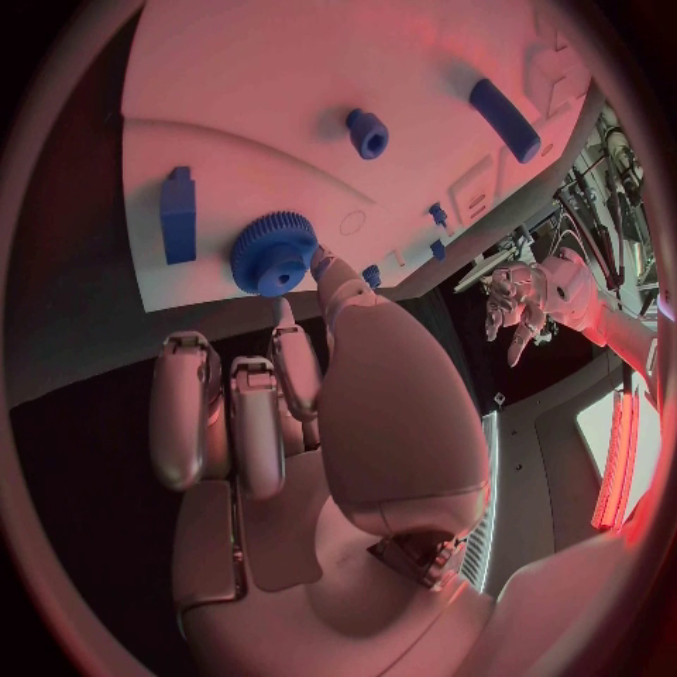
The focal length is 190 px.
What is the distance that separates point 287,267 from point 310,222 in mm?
31

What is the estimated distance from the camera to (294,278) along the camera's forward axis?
127 mm

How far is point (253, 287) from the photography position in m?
0.125

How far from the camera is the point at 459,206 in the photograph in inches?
6.42

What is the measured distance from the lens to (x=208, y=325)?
0.169 metres

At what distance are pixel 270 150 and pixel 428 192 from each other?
0.137m

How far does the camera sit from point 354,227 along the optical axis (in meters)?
0.146

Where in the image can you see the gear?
(271,253)

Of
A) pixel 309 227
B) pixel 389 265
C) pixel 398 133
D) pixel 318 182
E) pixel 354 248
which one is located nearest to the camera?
pixel 398 133

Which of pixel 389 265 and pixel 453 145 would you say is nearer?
pixel 453 145

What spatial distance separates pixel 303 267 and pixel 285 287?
0.72 inches

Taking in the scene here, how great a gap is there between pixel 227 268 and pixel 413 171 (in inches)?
5.50

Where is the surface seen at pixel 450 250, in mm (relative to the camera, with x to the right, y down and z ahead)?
(238, -143, 328)

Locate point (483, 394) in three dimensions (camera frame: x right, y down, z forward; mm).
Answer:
(2172, 653, 2215)

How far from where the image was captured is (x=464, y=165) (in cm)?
11.6

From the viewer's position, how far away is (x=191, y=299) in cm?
12.2

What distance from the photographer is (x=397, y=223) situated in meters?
0.166

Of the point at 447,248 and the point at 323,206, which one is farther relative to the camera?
the point at 447,248
